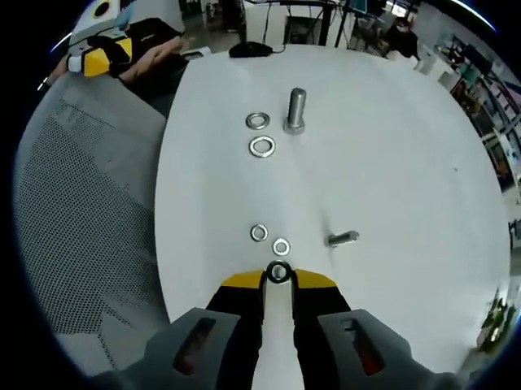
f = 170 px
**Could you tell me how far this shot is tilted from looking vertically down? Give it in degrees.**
20

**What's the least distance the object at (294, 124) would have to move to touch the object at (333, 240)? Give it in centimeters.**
14.4

